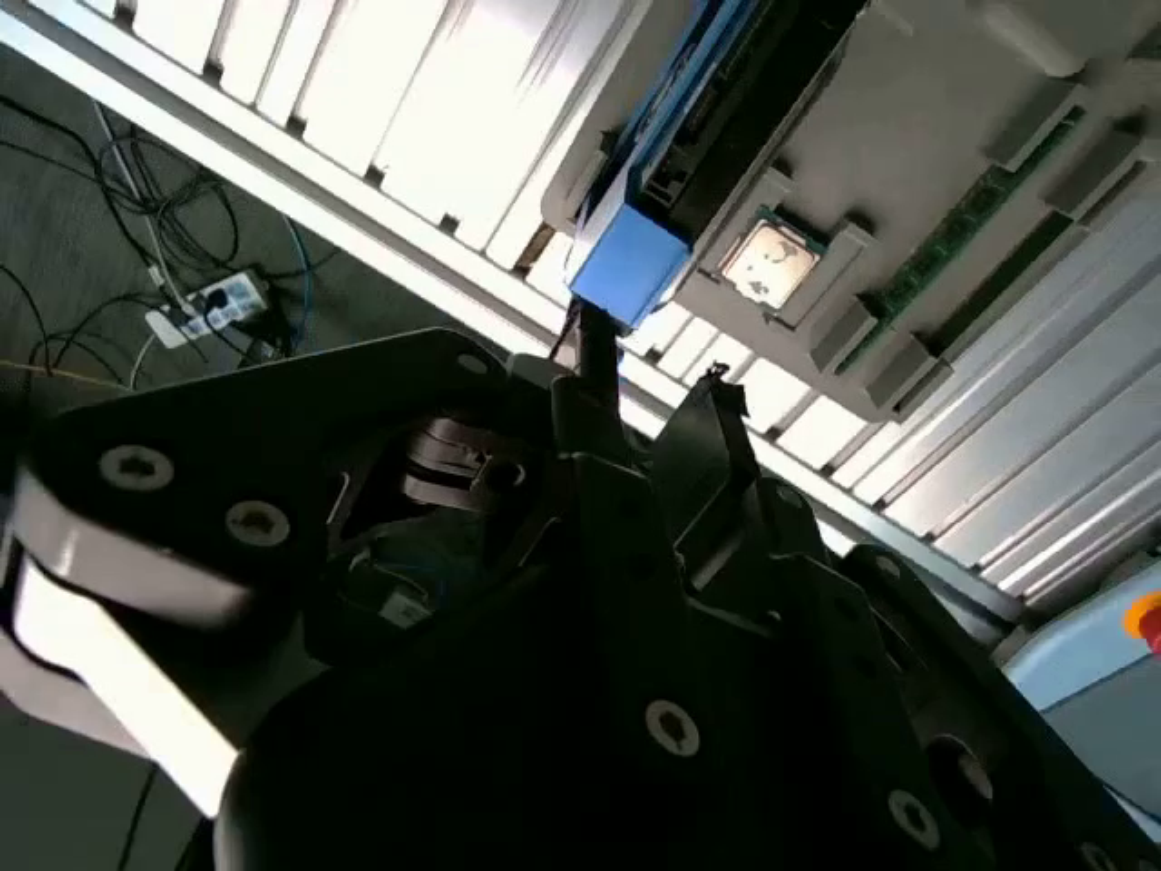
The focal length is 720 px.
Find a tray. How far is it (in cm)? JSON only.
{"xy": [944, 109], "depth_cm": 29.2}
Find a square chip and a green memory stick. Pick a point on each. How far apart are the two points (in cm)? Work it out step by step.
Square chip: at (771, 267), depth ≈ 31.8 cm
Green memory stick: at (971, 216), depth ≈ 29.6 cm
Difference across the image ≈ 7.9 cm
Depth difference = 31.8 - 29.6 = 2.2 cm
Distance = √(difference across the image² + depth difference²) = √(7.9² + 2.2²) = 8.2 cm
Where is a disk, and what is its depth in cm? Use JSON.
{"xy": [630, 271], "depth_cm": 18.0}
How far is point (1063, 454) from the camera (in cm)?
37.9
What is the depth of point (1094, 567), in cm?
41.5
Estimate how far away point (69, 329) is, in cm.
127.8
